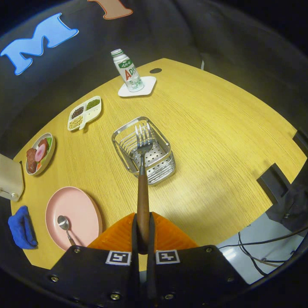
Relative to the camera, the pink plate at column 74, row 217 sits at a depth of 0.27 metres.
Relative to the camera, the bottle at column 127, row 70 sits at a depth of 0.37 metres.
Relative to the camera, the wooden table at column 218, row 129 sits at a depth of 0.31 metres.
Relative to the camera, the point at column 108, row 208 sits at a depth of 0.27 metres.
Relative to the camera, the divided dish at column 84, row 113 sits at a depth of 0.44 metres.
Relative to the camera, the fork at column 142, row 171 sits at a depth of 0.17 metres.
